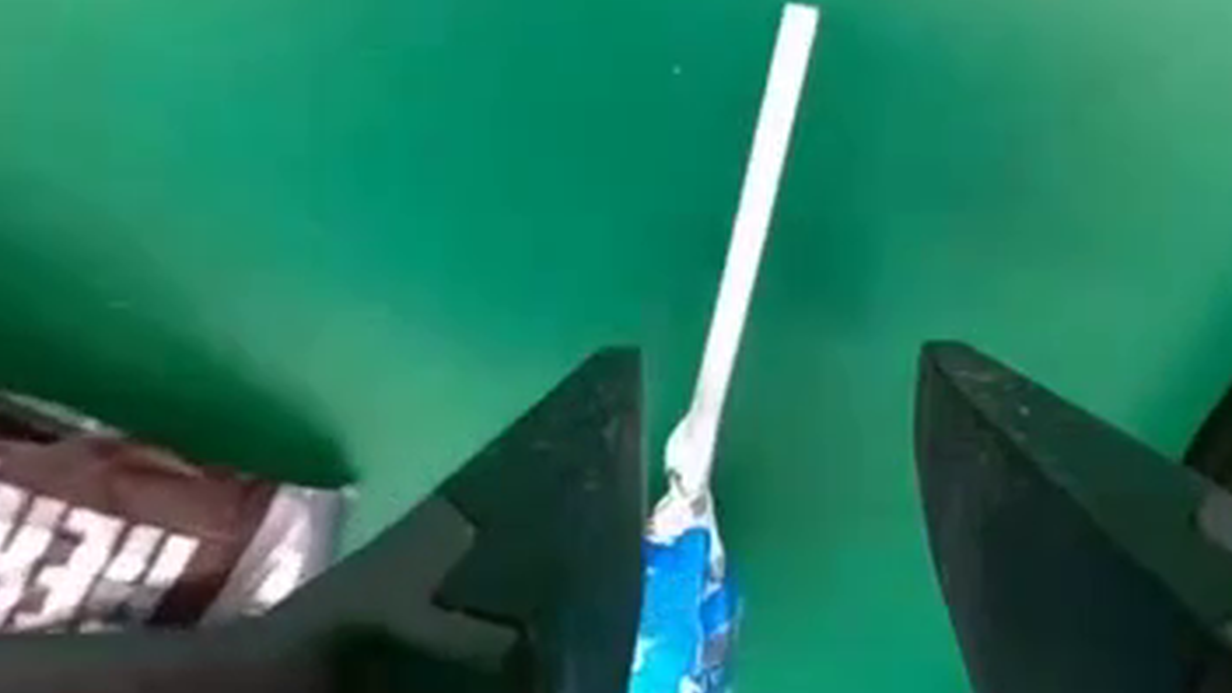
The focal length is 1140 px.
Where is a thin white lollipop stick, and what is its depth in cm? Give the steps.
Position in the image: (687, 456)
Endpoints: (680, 491), (798, 5)
Span in pixels = sqrt((798 - 680)^2 + (491 - 5)^2) = 500 px
True span: about 4.9 cm
Depth = focal length * true span / span in pixels = 1140 * 4.9 / 500 = 11.2 cm
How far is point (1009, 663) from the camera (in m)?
0.09
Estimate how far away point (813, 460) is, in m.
0.12
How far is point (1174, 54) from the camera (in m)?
0.11
